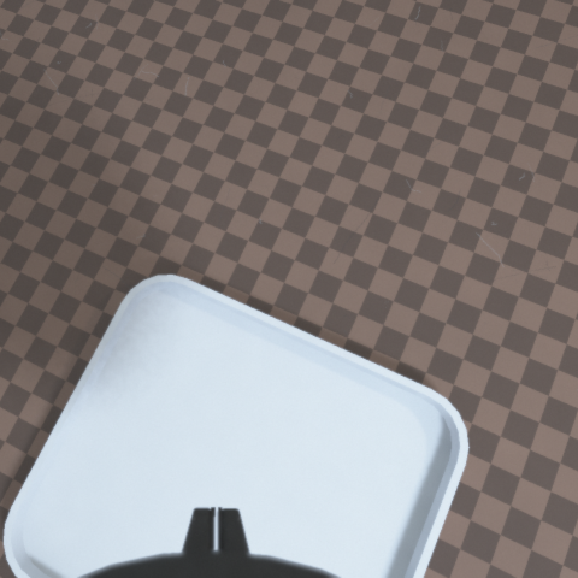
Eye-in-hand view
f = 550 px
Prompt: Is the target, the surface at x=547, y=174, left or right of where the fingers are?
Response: Right, judging by the image.

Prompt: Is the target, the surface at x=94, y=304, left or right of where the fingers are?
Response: Left, judging by the image.

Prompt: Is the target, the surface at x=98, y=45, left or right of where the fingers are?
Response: Left, judging by the image.

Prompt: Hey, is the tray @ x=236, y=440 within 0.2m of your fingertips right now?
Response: Yes

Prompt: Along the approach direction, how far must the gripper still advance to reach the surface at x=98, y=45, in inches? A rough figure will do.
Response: Roughly 8in.

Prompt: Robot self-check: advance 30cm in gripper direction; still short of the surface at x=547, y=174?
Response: No

